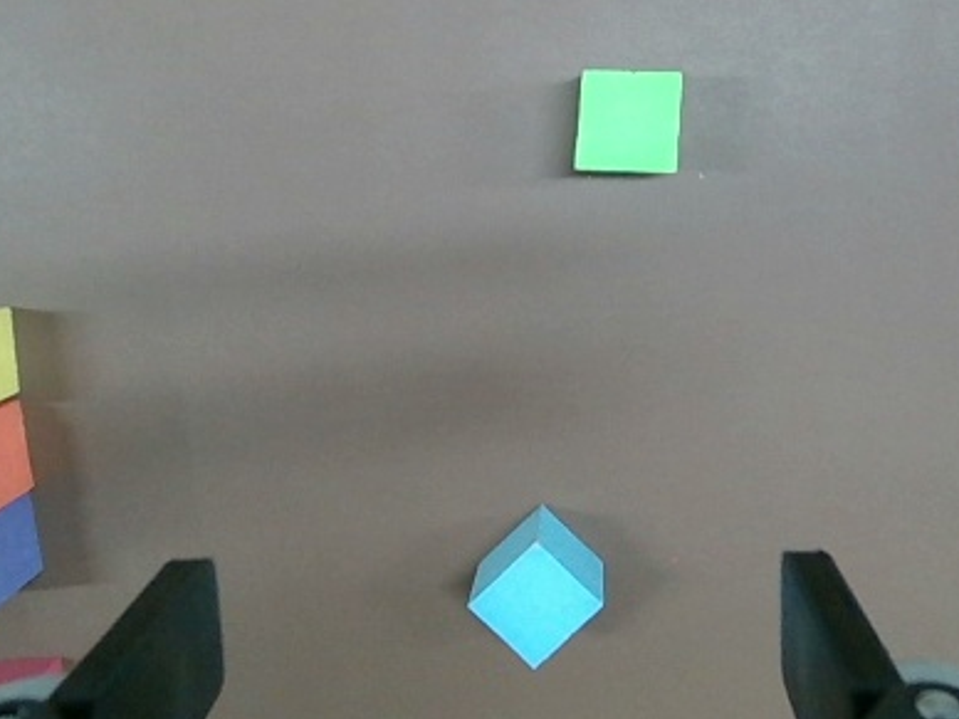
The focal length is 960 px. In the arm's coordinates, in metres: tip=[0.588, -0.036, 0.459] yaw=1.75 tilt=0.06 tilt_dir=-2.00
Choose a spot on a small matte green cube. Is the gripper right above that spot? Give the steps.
Small matte green cube: at (629, 109)
Going straight down, the gripper lands at: (581, 254)
Gap right in the picture ≈ 0.031 m
Gap up in the picture ≈ 0.091 m
Picture right, in the arm's axes = (cos(yaw), sin(yaw)) = (cos(1.75), sin(1.75)) = (-0.178, 0.984)
Picture up, in the arm's axes = (-sin(yaw), cos(yaw)) = (-0.984, -0.178)
Move = gap right * picture right + gap up * picture up = 0.031 * (-0.178, 0.984) + 0.091 * (-0.984, -0.178) = (-0.095, 0.014) m
Target = tip + move = (0.588, -0.036) + (-0.095, 0.014) = (0.493, -0.022) m
Distance to move = sqrt((-0.095)^2 + 0.014^2) = 0.096 m
Lined up (within 0.02 m)? 0.096 >= 0.02, so no
